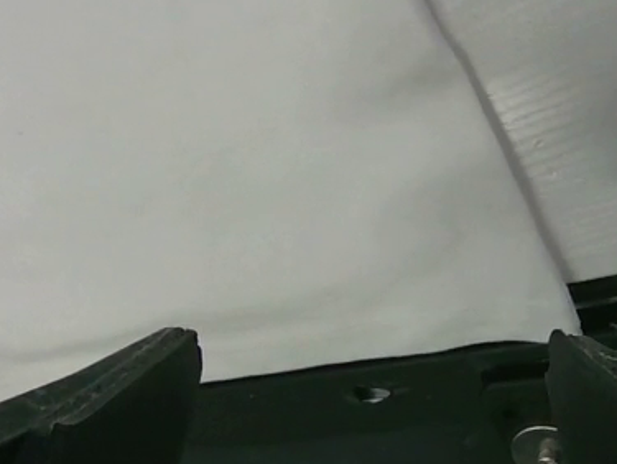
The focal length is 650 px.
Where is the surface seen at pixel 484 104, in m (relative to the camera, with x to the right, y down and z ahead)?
(0.054, -0.039, 0.194)

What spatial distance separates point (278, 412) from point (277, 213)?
0.121 meters

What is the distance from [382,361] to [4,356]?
25.1 cm

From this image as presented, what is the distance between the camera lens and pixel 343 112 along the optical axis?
0.216m

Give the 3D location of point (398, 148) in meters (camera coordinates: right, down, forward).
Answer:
(0.031, -0.028, 0.215)

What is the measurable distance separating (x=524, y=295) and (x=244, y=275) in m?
0.119

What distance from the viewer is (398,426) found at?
295 mm

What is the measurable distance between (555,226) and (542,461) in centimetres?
10.9

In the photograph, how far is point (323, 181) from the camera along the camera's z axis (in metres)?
0.236

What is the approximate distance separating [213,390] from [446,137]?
19.8 cm

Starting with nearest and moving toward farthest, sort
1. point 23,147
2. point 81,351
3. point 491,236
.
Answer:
point 491,236 → point 23,147 → point 81,351

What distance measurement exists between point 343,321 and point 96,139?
4.97 inches

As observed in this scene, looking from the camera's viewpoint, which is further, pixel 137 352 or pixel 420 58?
pixel 420 58

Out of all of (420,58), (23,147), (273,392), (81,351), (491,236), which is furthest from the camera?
(81,351)

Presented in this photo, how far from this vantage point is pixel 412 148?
0.213m

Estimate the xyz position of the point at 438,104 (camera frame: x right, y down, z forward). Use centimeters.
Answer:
(4.1, -4.0, 20.0)

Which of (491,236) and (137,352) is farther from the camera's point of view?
(491,236)

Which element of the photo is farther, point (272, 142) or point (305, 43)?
point (272, 142)

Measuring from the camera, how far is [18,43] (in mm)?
261

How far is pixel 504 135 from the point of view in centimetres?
19.7

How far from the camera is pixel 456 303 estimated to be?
237 mm

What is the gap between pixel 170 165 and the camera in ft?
0.863

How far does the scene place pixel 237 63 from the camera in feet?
0.733
